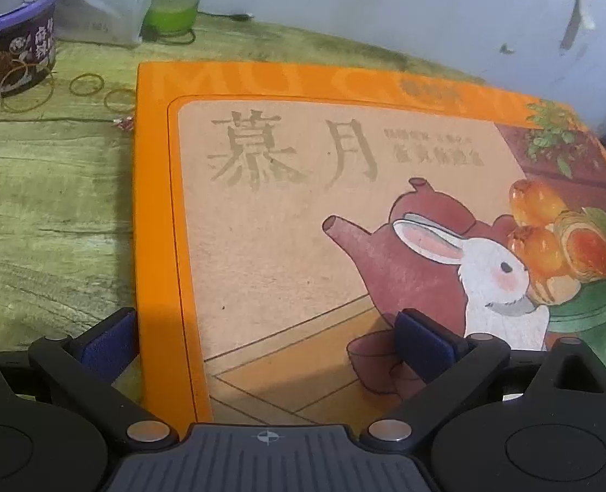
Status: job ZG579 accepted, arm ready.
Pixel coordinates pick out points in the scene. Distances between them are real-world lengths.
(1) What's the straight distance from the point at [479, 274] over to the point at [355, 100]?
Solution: 12 centimeters
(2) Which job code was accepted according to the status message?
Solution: ZG579
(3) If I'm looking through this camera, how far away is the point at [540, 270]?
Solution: 19 centimeters
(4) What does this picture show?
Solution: A black gripper is in front of an orange-bordered box decorated with a white rabbit, a reddish-brown teapot and orange fruit, lying on a greenish wood-grain surface.
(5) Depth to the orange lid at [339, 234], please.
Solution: 17 centimeters
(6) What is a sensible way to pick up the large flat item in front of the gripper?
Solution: Grip it firmly by an edge
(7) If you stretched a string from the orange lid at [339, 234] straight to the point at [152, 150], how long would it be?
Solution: 9 centimeters
